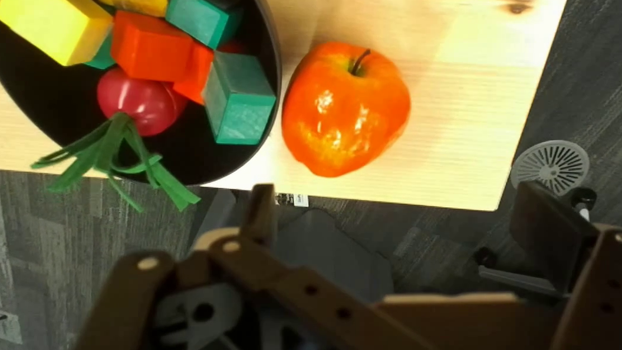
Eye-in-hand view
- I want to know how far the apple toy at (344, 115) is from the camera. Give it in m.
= 0.275
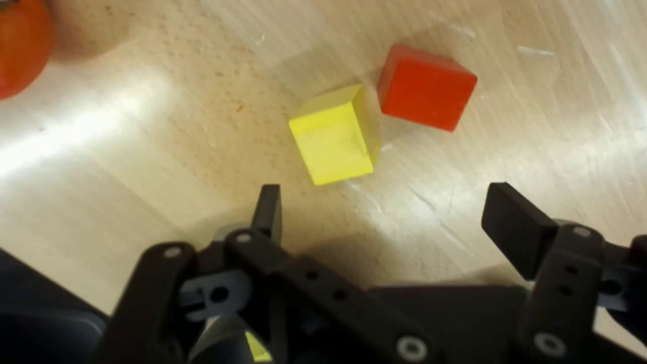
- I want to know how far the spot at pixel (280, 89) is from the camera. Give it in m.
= 0.217
